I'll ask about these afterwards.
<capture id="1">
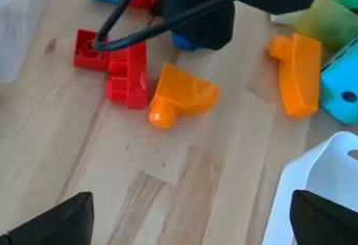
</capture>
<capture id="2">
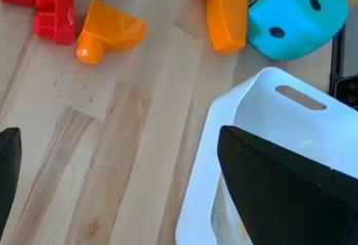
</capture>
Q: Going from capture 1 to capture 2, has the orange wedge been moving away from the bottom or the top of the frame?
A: The bottom
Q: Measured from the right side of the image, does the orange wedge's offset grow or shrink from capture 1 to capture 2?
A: Grow
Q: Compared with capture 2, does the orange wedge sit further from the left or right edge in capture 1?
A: Left
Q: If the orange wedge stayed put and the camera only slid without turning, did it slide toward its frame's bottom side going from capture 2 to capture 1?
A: No
